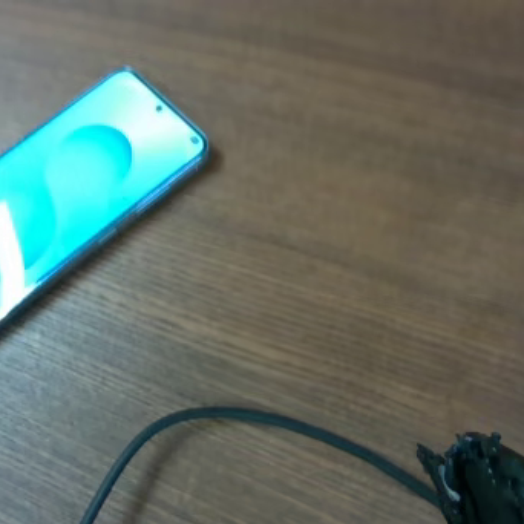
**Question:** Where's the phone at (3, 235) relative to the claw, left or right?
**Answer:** left

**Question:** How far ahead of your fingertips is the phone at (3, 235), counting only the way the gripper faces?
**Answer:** 12.9 centimetres

